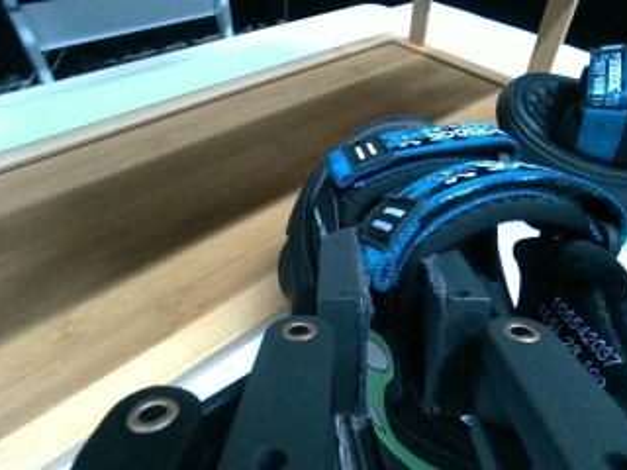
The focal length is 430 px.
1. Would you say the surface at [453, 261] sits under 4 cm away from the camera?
nope
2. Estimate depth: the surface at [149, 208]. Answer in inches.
10.4 in
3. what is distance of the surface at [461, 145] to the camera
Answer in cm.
12.7 cm
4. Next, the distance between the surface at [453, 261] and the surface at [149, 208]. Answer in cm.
22.2 cm
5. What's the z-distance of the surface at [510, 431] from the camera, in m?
0.062 m
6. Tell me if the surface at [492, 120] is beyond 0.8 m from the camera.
nope
